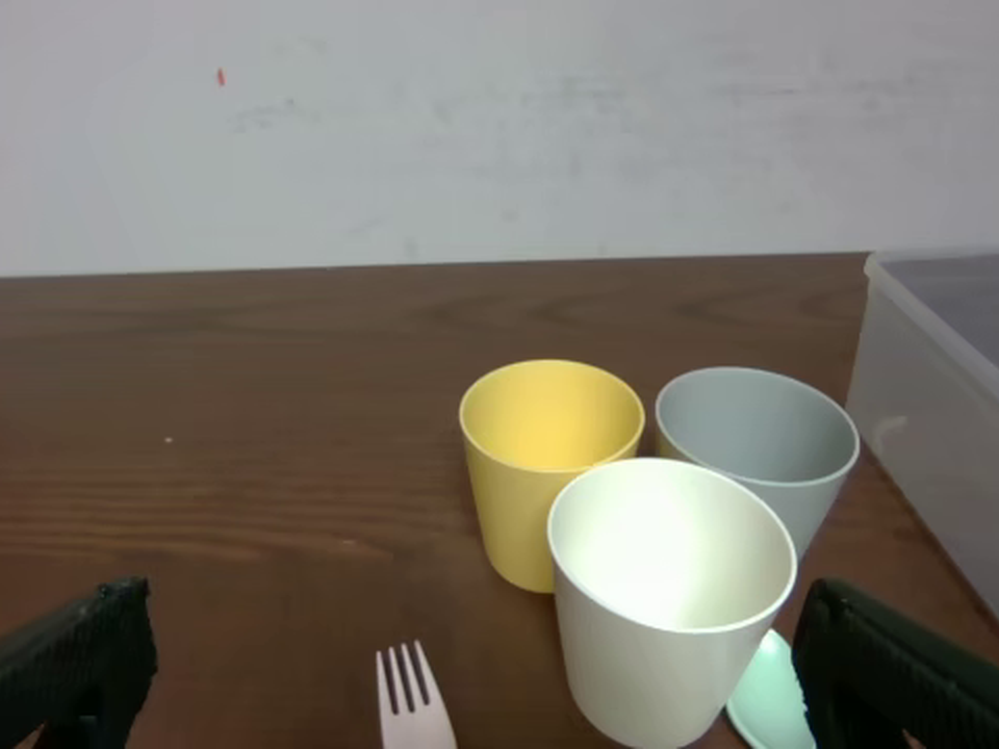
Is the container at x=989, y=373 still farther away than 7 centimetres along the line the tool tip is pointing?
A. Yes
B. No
A. Yes
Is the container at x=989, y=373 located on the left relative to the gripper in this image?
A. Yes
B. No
B. No
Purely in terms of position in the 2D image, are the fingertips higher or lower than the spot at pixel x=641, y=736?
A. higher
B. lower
A. higher
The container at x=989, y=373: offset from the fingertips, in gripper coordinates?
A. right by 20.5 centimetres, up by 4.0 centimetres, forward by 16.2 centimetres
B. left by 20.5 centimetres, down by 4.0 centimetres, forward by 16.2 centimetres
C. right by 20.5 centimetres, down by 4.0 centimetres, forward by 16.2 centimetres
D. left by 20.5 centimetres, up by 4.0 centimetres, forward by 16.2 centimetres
C. right by 20.5 centimetres, down by 4.0 centimetres, forward by 16.2 centimetres
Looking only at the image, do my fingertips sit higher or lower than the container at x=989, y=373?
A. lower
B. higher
A. lower
